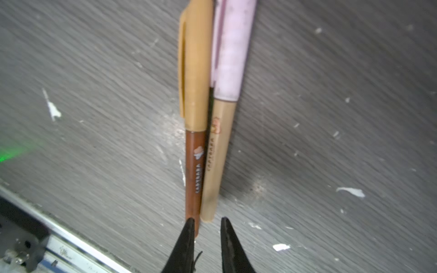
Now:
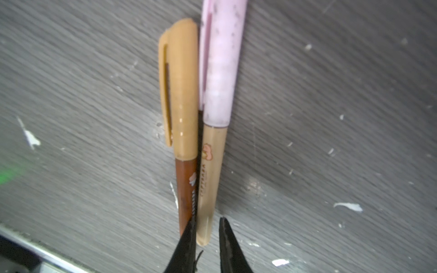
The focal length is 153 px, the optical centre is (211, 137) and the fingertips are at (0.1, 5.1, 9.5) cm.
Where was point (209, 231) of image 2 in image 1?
[213, 211]
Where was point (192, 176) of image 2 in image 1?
[199, 148]
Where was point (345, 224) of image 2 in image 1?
[347, 209]
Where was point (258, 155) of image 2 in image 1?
[266, 135]
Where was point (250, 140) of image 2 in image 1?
[258, 119]
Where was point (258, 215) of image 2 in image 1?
[262, 196]
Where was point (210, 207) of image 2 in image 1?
[215, 185]
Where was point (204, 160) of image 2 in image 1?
[213, 133]
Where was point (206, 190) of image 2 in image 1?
[212, 165]
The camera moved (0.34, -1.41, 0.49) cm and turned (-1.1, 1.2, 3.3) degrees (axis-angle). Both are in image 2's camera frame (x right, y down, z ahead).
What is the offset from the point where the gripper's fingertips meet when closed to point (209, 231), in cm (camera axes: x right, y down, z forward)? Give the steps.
Match in image 1: (213, 211)
Lens distortion: small
With the camera's turn undone = (213, 211) rotated by (1.1, -1.2, -3.3) degrees = (214, 207)
Parallax in y = 207 - 231 = -24 px
Pixels from centre = 207 - 137 = 70 px
Depth = (focal length * move down - pixels from centre * move ahead) / parallax = (153 * (-1.41) - 70 * 0.49) / (-24) = (-215.73 - 34.3) / (-24) = -250.03 / (-24) = 10.4 cm
Right of the camera ~ -0.1 cm
Down from the camera ~ 5.9 cm
From the fingertips = (right, down, depth) - fingertips = (-0.1, 5.9, 10.4) - (0.1, 5.1, 9.5) = (-0.2, 0.8, 0.9) cm
Between the fingers? maybe
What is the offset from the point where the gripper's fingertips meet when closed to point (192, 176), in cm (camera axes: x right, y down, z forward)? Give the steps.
Match in image 1: (199, 148)
Lens distortion: small
With the camera's turn undone = (199, 148) rotated by (1.1, -1.2, -3.3) degrees = (196, 146)
Parallax in y = 146 - 176 = -30 px
Pixels from centre = 146 - 137 = 9 px
Depth = (focal length * move down - pixels from centre * move ahead) / parallax = (153 * (-1.41) - 9 * 0.49) / (-30) = (-215.73 - 4.41) / (-30) = -220.14 / (-30) = 7.3 cm
Right of the camera ~ -0.9 cm
Down from the camera ~ 1.7 cm
From the fingertips = (right, down, depth) - fingertips = (-0.9, 1.7, 7.3) - (0.1, 5.1, 9.5) = (-1.0, -3.4, -2.2) cm
Between the fingers? no
